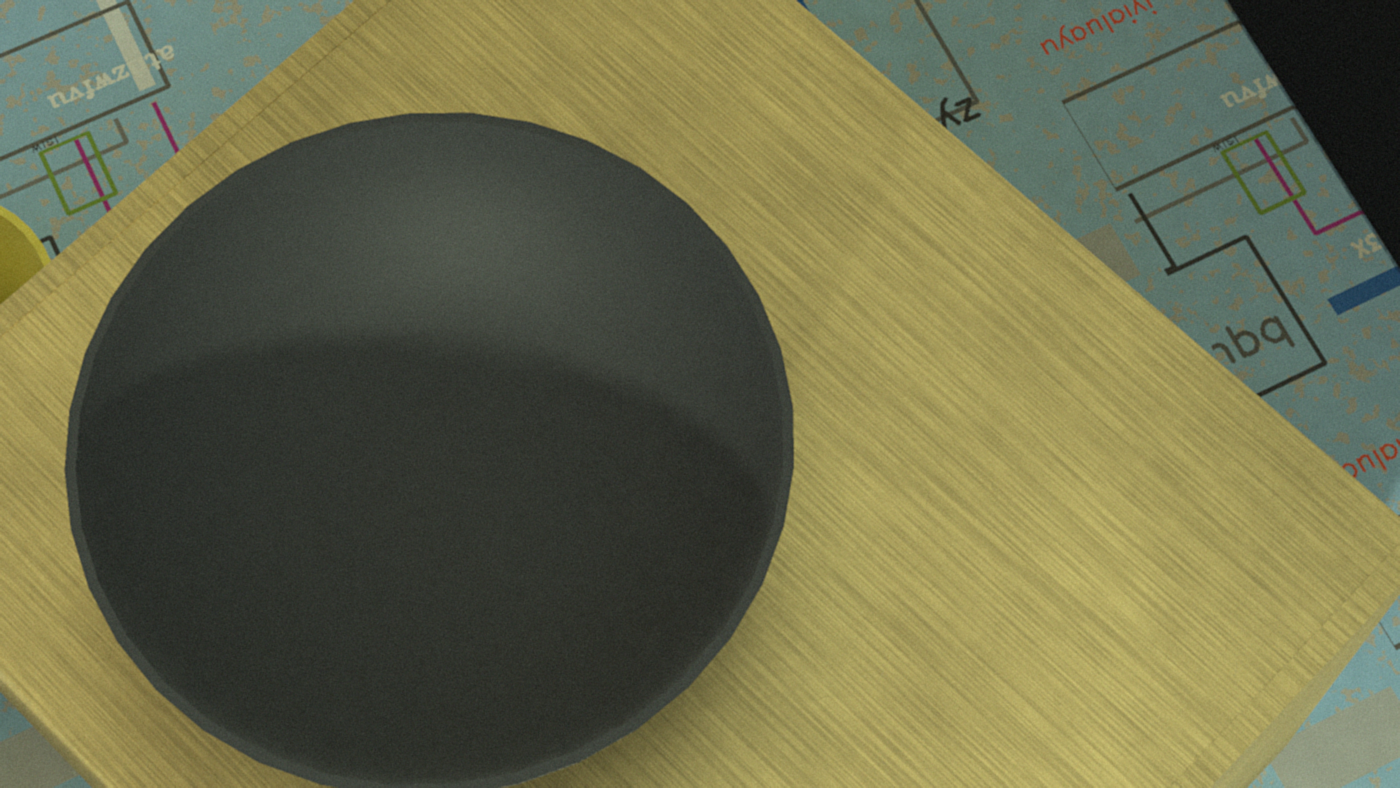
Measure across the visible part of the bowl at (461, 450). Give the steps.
Physical size ≈ 19.7 cm
Endpoints: (66, 450), (793, 450)
Size in the image = 793 - 66 = 727 px
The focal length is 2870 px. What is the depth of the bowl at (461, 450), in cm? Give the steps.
Distance = focal length × physical size / size in the image = 2870 × 19.7 / 727 = 77.8 cm
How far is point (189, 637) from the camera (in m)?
0.791
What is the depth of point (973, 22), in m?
1.160
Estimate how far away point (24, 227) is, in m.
1.016
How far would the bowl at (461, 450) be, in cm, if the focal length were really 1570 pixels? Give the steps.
Distance = focal length × physical size / size in the image = 1570 × 19.7 / 727 = 42.5 cm
